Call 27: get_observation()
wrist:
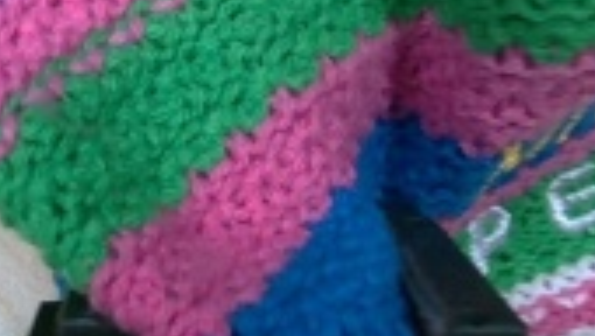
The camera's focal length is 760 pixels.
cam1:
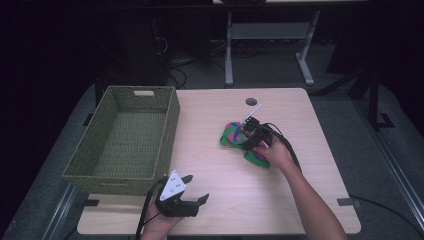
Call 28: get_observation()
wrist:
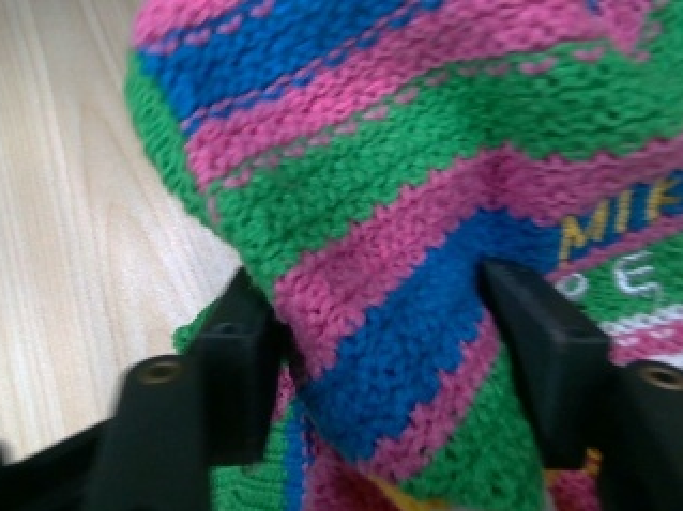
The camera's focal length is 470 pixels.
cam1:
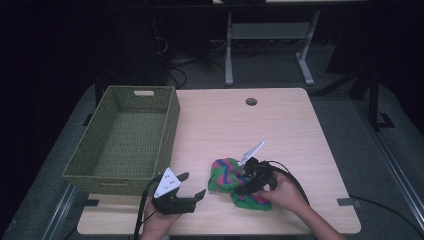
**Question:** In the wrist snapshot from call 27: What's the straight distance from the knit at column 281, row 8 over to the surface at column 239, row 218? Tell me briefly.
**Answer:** About 2.1 cm apart.

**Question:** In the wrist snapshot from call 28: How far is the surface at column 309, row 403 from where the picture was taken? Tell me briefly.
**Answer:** It's roughly 8.2 cm from the lens.

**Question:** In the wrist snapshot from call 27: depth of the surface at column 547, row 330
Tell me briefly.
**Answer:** The camera is 9.7 cm from the surface at column 547, row 330.

